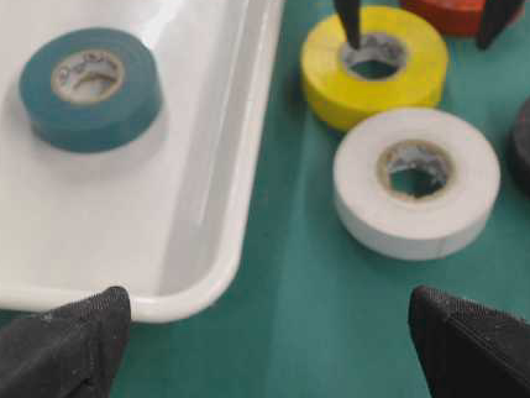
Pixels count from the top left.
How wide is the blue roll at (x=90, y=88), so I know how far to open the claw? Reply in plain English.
The blue roll at (x=90, y=88) is approximately 67 millimeters in width.
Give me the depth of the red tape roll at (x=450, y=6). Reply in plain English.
The distance from the camera to the red tape roll at (x=450, y=6) is 418 millimeters.
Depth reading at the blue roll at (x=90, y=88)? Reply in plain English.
Relative to the camera, the blue roll at (x=90, y=88) sits at a depth of 419 millimeters.
